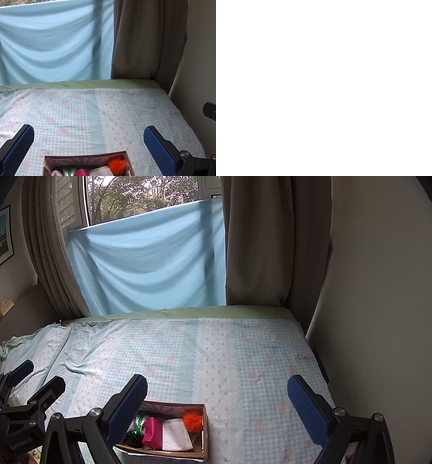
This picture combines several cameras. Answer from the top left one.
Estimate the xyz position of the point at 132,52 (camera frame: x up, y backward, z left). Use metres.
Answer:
(0.256, -0.927, -0.182)

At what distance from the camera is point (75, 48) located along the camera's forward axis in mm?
1037

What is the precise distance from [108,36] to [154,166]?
98.3cm

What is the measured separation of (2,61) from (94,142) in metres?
1.106

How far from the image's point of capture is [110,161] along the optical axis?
0.450m

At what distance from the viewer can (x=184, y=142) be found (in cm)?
59.3

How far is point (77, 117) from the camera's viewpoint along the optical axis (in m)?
0.691

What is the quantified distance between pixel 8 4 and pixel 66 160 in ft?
3.922

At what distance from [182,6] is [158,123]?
0.842m

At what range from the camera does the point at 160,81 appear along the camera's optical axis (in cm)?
109.5

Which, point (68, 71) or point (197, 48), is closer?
point (197, 48)

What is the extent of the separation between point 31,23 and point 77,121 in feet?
2.752

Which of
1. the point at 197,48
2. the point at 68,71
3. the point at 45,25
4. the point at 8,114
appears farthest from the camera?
the point at 68,71

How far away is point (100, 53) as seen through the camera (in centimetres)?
112.4

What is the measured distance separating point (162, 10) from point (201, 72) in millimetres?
505

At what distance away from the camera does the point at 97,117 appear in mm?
709

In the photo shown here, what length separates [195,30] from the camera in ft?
2.404

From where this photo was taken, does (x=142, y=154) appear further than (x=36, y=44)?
No

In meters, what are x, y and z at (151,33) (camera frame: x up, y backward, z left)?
(0.376, -0.822, -0.315)

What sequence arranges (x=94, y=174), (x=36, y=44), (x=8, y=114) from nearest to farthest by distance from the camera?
1. (x=94, y=174)
2. (x=8, y=114)
3. (x=36, y=44)

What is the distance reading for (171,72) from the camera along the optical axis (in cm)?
103.0

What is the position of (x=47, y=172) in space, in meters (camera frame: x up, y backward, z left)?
(-0.309, -0.364, 0.210)

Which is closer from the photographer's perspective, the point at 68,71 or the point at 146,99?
the point at 146,99
